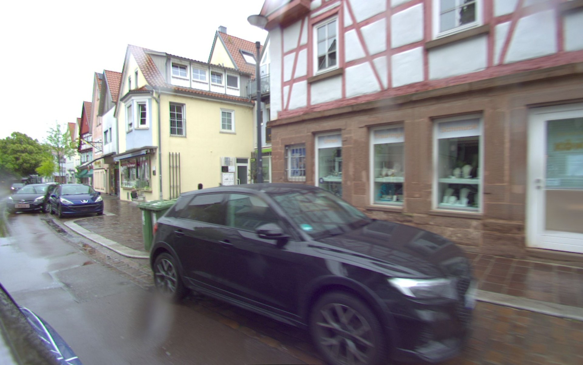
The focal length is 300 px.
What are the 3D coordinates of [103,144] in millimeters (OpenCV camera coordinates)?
(-17674, -3442, 29115)

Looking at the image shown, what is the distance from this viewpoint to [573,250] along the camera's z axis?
4.46 metres

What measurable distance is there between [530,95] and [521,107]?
0.20m

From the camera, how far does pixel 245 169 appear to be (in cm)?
2056

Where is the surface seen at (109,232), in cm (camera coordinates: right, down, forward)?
(-542, 152, 926)

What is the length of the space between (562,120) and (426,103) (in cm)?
203

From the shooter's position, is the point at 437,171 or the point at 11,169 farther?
the point at 11,169

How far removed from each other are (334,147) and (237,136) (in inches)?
498

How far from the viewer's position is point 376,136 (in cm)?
677

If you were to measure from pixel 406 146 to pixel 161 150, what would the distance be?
14.2 meters

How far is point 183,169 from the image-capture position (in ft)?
57.9

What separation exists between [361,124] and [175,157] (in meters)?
13.3

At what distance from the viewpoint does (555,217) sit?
15.9 feet

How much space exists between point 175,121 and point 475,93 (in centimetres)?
1576

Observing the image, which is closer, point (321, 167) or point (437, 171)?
point (437, 171)

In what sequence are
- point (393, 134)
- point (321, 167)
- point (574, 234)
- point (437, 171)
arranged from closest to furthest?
point (574, 234)
point (437, 171)
point (393, 134)
point (321, 167)

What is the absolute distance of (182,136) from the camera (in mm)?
17685

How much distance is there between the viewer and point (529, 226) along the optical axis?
474 cm

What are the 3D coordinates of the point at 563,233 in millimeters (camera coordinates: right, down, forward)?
(4172, 756, 4580)

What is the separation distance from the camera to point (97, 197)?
555 inches

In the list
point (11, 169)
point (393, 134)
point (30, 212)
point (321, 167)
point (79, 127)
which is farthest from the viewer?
point (11, 169)

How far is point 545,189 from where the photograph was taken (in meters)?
4.73

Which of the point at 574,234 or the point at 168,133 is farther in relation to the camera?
the point at 168,133
